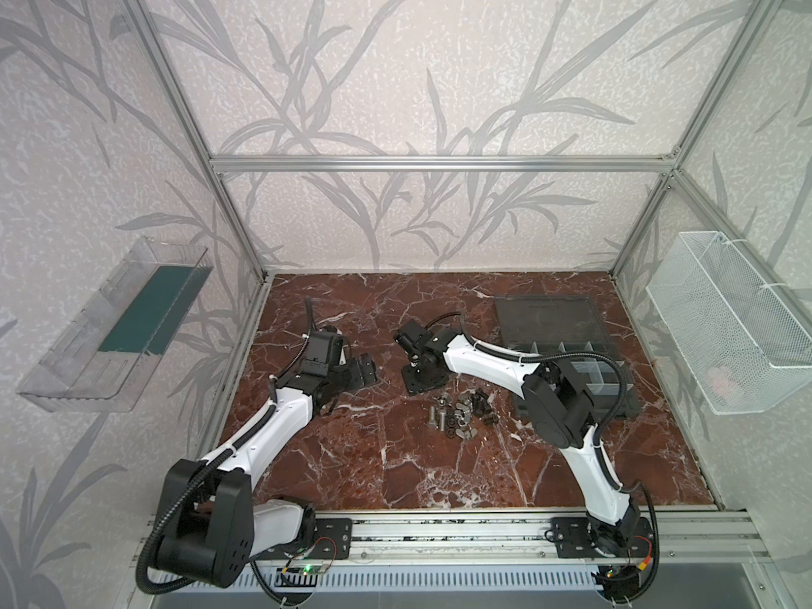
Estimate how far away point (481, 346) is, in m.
0.66
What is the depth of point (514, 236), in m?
1.18
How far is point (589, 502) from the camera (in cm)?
65.4
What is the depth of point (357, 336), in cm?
108.2
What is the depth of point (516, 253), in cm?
123.3
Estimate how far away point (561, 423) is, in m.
0.55
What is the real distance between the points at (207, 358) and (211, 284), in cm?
19.7
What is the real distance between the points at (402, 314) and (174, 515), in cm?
78.9
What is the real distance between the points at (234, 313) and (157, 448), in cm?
43.4
